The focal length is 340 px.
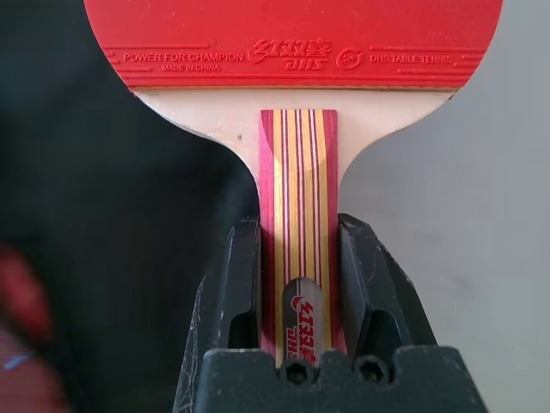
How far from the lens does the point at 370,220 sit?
0.571ft

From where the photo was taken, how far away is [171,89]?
11.1 centimetres

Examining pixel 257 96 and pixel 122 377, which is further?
pixel 122 377

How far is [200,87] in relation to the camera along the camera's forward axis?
4.36 inches

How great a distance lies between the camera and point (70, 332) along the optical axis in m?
0.165

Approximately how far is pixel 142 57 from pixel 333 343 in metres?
0.110

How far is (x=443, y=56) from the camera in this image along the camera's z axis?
112mm

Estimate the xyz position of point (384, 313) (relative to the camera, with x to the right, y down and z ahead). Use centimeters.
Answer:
(2.7, 2.5, 7.8)

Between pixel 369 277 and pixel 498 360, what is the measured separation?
0.123 meters

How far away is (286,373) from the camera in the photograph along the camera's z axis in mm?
62

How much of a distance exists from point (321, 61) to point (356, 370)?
0.092 m

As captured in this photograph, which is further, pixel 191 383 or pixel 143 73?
pixel 143 73

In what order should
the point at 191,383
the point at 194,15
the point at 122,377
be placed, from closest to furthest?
the point at 191,383 < the point at 194,15 < the point at 122,377

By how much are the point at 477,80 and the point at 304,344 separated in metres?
0.171

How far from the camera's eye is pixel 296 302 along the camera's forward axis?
107 millimetres

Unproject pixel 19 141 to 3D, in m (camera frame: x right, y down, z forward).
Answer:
(-0.138, -0.036, 0.183)

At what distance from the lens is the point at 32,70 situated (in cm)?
19.2

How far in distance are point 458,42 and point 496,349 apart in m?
0.140

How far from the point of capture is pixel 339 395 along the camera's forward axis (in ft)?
0.188

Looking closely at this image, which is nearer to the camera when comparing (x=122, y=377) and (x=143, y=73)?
(x=143, y=73)

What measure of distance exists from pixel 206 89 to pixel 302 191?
46 millimetres

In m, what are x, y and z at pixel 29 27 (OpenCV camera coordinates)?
(-0.141, -0.106, 0.196)

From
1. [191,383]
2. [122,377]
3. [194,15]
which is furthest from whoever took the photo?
[122,377]
